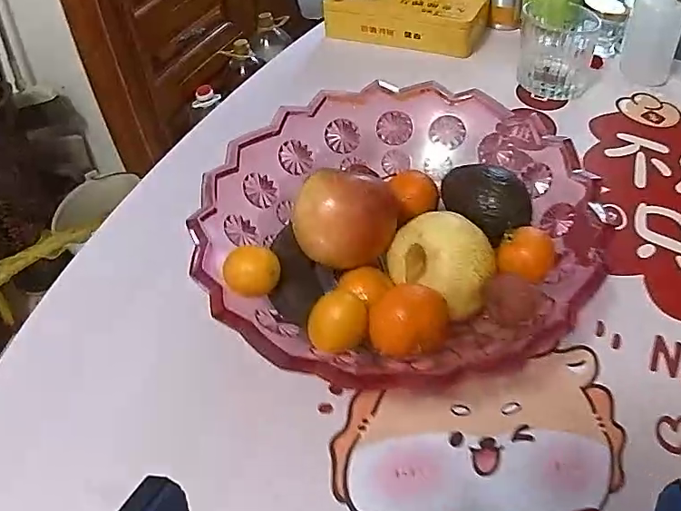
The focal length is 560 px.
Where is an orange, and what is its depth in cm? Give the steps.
Location: (405, 321)
Endpoints: (369, 320), (448, 320)
Apparent span = 448 - 369 = 79 px
True span ~ 4.5 cm
Depth = focal length * true span / apparent span = 560 * 4.5 / 79 = 31.9 cm
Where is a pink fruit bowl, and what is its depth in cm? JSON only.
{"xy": [380, 129], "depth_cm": 43.2}
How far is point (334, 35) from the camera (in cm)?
60.1
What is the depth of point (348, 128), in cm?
42.7
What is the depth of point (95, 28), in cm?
93.2
